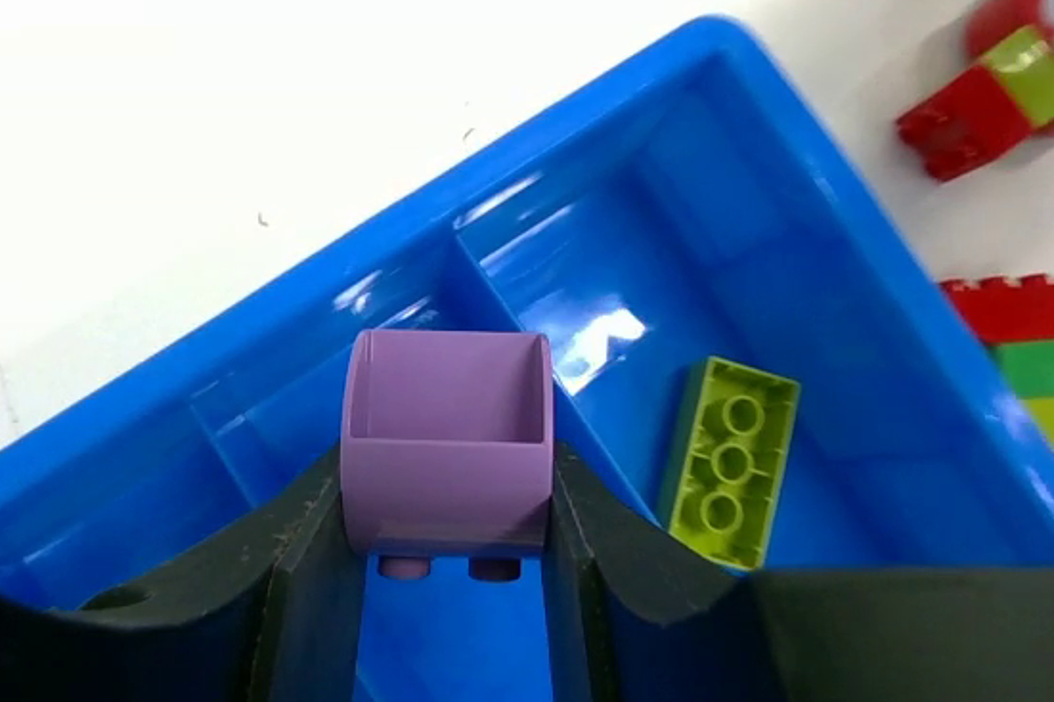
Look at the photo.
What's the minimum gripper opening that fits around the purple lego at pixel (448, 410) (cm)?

3 centimetres

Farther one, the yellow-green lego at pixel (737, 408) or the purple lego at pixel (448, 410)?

the yellow-green lego

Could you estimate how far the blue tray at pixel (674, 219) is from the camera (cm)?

26 centimetres

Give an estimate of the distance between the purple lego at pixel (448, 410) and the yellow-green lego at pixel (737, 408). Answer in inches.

6 inches

